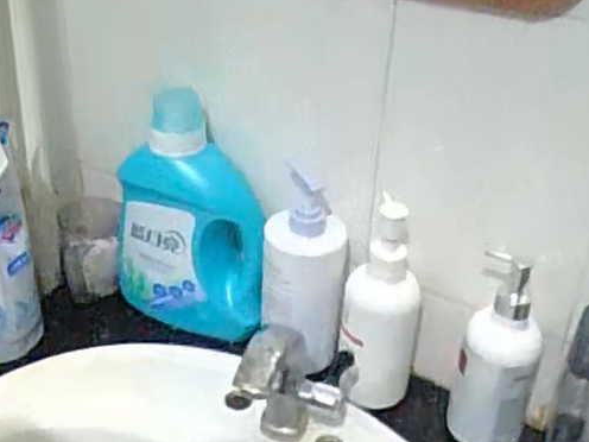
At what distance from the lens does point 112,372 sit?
799mm

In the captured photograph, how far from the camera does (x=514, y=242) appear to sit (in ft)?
2.337

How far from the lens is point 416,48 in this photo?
2.187ft

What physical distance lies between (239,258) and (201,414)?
0.539 feet

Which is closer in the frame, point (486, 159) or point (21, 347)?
point (486, 159)

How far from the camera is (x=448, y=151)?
710 mm

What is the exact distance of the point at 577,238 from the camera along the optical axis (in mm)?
691

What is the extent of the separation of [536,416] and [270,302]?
282 millimetres

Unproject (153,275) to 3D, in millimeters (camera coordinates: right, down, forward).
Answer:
(-157, 60, 841)

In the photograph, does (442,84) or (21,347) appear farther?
(21,347)

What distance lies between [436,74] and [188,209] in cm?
29.2

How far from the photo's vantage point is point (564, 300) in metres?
0.715

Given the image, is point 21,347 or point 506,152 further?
point 21,347

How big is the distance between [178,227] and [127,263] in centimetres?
8.5

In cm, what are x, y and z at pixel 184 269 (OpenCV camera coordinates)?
(-11.9, 5.1, 81.9)

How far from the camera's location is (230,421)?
29.71 inches

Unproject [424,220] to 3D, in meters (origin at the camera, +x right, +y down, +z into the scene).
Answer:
(0.122, -0.002, 0.740)

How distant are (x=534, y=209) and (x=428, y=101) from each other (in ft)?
0.436

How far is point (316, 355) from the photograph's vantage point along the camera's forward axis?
814mm

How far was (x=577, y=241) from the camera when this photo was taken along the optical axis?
2.275 ft
